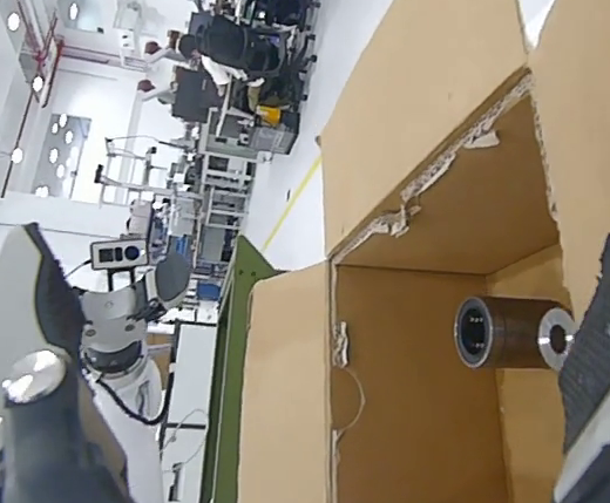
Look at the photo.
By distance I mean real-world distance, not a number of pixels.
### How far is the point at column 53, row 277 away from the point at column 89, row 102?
Approx. 8.142 meters.

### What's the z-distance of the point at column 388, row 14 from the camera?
Approx. 0.349 meters.

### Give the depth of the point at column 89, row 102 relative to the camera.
Approx. 7.463 meters.

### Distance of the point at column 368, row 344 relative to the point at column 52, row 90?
Approx. 8.110 meters.

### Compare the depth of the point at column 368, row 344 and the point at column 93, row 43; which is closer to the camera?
The point at column 368, row 344.

